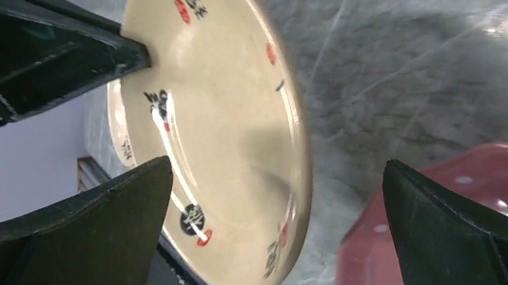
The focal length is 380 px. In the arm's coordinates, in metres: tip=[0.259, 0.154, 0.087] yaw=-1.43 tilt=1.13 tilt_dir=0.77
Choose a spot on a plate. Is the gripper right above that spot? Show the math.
Plate: pixel (213, 112)
Spot straight below the gripper: (274, 166)
Error right in the image ≈ -0.040 m
Error up in the image ≈ 0.021 m
Image right, in the arm's axes = (cos(yaw), sin(yaw)) = (cos(-1.43), sin(-1.43)) = (0.140, -0.990)
Image up, in the arm's axes = (-sin(yaw), cos(yaw)) = (0.990, 0.140)
Move = error right × image right + error up × image up = -0.040 × (0.140, -0.990) + 0.021 × (0.990, 0.140) = (0.015, 0.043) m
Goal = tip + move = (0.259, 0.154) + (0.015, 0.043) = (0.274, 0.197) m
Distance to move = √(0.015² + 0.043²) = 0.046 m
Lined up (within 0.02 m)? 0.046 ≥ 0.02, so no
